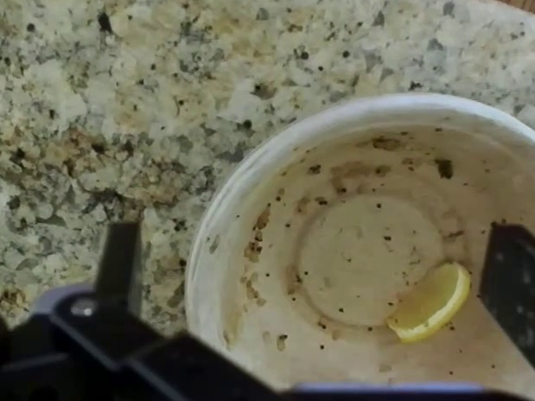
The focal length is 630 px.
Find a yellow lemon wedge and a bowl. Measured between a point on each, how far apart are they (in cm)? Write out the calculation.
Yellow lemon wedge: at (429, 305), depth ≈ 35.7 cm
Bowl: at (368, 197), depth ≈ 35.5 cm
Difference across the image ≈ 7.0 cm
Depth difference = 35.7 − 35.5 = 0.2 cm
Straight-line distance = √(difference across the image² + depth difference²) = √(7.0² + 0.2²) = 7.0 cm
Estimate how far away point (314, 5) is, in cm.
34.0
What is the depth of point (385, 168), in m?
0.35
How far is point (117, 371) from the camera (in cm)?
9.5
